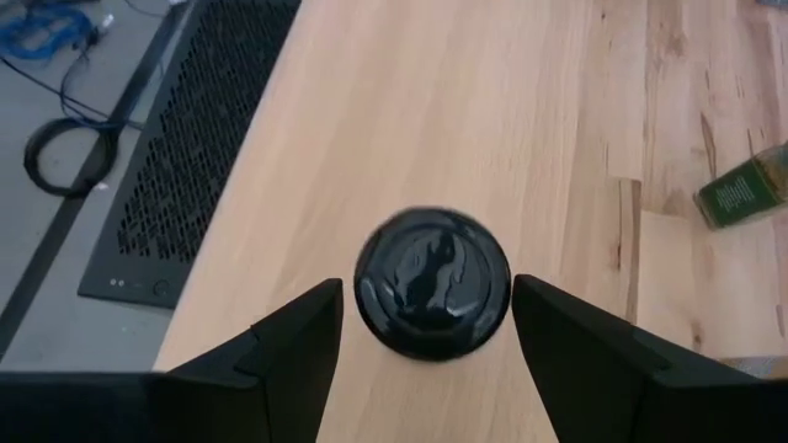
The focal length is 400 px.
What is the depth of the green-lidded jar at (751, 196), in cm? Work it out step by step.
True span ≈ 4.2 cm
Edges: (738, 166), (759, 213)
Span in pixels = √((759 − 738)² + (213 − 166)²) = 51 px
Distance = focal length × true span / span in pixels = 400 × 4.2 / 51 = 32.9 cm
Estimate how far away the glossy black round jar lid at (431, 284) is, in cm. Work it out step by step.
True span ≈ 3.6 cm
Edges: (355, 284), (509, 284)
Span in pixels = 509 − 355 = 154 px
Distance = focal length × true span / span in pixels = 400 × 3.6 / 154 = 9.4 cm
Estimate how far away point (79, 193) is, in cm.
126.3
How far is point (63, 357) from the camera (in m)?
1.076
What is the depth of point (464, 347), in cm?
8.7
